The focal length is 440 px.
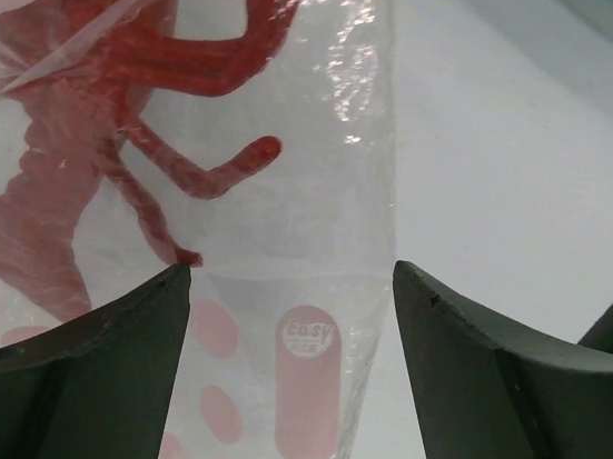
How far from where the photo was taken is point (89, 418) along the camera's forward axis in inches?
3.03

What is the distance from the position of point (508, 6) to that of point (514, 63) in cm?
2.9

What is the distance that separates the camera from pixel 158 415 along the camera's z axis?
11.6cm

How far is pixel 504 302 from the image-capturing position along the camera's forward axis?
10.01 inches

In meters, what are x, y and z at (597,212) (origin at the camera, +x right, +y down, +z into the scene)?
(0.164, -0.009, 0.245)

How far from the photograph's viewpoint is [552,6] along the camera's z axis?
0.725 feet

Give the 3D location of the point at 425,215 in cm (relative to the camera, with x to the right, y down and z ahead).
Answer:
(6.5, -0.8, 24.1)

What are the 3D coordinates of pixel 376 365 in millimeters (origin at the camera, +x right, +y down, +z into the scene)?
(41, 81, 260)

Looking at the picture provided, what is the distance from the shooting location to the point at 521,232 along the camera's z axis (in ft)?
0.806

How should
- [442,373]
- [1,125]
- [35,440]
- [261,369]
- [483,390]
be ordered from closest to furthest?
1. [35,440]
2. [483,390]
3. [442,373]
4. [1,125]
5. [261,369]

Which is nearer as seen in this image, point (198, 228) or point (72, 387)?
point (72, 387)

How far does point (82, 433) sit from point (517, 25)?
0.253m

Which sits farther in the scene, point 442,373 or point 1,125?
point 1,125

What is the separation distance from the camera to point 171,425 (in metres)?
0.262

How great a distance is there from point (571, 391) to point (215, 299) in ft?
0.692

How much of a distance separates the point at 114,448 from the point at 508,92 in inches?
9.25

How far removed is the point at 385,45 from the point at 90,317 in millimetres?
191

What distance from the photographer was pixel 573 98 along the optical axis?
0.759 feet

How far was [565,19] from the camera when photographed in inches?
8.77

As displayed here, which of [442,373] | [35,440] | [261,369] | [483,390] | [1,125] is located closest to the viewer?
[35,440]

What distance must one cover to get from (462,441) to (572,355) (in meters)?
0.033

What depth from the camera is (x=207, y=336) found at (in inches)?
9.91

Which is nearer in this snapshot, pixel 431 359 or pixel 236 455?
pixel 431 359
